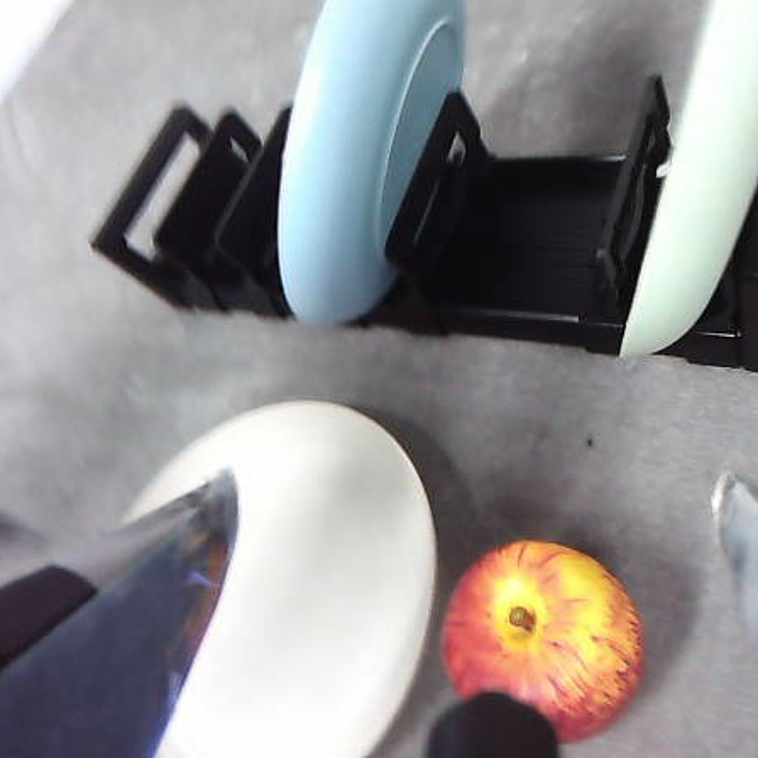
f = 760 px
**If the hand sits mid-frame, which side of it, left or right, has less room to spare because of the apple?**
right

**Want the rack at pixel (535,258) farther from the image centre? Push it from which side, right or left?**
left

